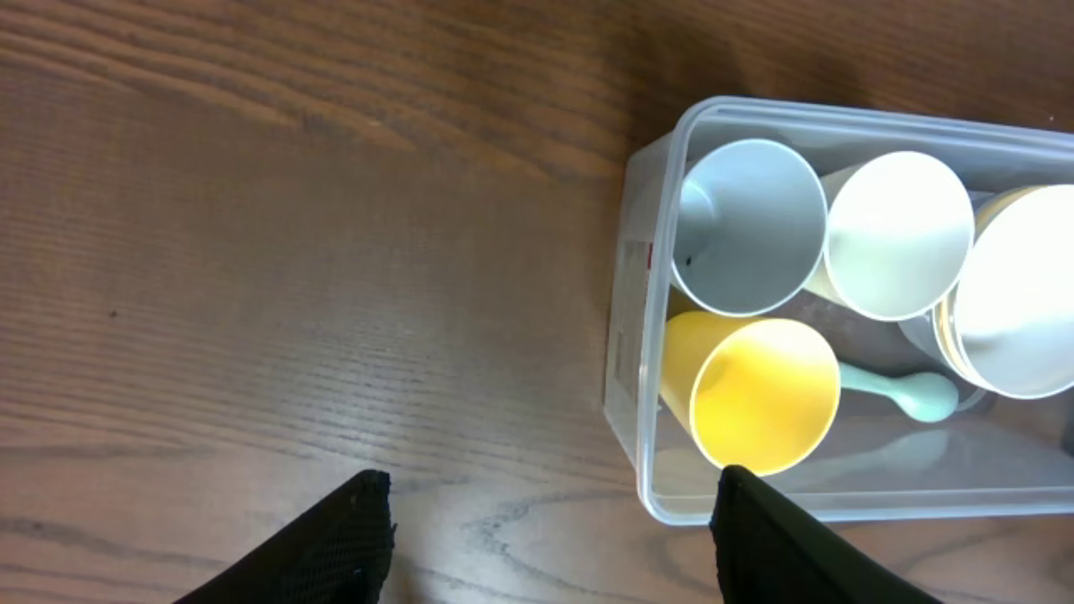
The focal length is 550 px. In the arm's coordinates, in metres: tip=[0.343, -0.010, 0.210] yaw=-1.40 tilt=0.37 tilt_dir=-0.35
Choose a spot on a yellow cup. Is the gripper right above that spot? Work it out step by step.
Yellow cup: pixel (750, 368)
Spot straight below the gripper: (466, 308)
Offset right in the picture ≈ 0.152 m
Offset up in the picture ≈ -0.029 m
Picture right, in the arm's axes = (cos(yaw), sin(yaw)) = (cos(-1.40), sin(-1.40)) = (0.170, -0.985)
Picture up, in the arm's axes = (-sin(yaw), cos(yaw)) = (0.985, 0.170)
Move = offset right · picture right + offset up · picture up = 0.152 · (0.170, -0.985) + (-0.029) · (0.985, 0.170) = (-0.003, -0.155) m
New position = tip + move = (0.343, -0.010) + (-0.003, -0.155) = (0.340, -0.165) m
Distance to move = √((-0.003)² + (-0.155)²) = 0.155 m
Lined up (within 0.02 m)? 0.155 ≥ 0.02, so no
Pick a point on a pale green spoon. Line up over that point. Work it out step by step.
Pale green spoon: pixel (923, 393)
Spot straight below the gripper: (466, 308)
Offset right in the picture ≈ 0.302 m
Offset up in the picture ≈ -0.062 m
Picture right, in the arm's axes = (cos(yaw), sin(yaw)) = (cos(-1.40), sin(-1.40)) = (0.170, -0.985)
Picture up, in the arm's axes = (-sin(yaw), cos(yaw)) = (0.985, 0.170)
Move = offset right · picture right + offset up · picture up = 0.302 · (0.170, -0.985) + (-0.062) · (0.985, 0.170) = (-0.010, -0.308) m
New position = tip + move = (0.343, -0.010) + (-0.010, -0.308) = (0.333, -0.318) m
Distance to move = √((-0.010)² + (-0.308)²) = 0.308 m
Lined up to begin with (within 0.02 m)? 0.308 ≥ 0.02, so no
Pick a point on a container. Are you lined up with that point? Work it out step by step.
Container: pixel (982, 463)
Spot straight below the gripper: (466, 308)
Offset right in the picture ≈ 0.328 m
Offset up in the picture ≈ -0.103 m
Picture right, in the arm's axes = (cos(yaw), sin(yaw)) = (cos(-1.40), sin(-1.40)) = (0.170, -0.985)
Picture up, in the arm's axes = (-sin(yaw), cos(yaw)) = (0.985, 0.170)
Move = offset right · picture right + offset up · picture up = 0.328 · (0.170, -0.985) + (-0.103) · (0.985, 0.170) = (-0.046, -0.341) m
New position = tip + move = (0.343, -0.010) + (-0.046, -0.341) = (0.297, -0.351) m
Distance to move = √((-0.046)² + (-0.341)²) = 0.344 m
Lined up (within 0.02 m)? 0.344 ≥ 0.02, so no
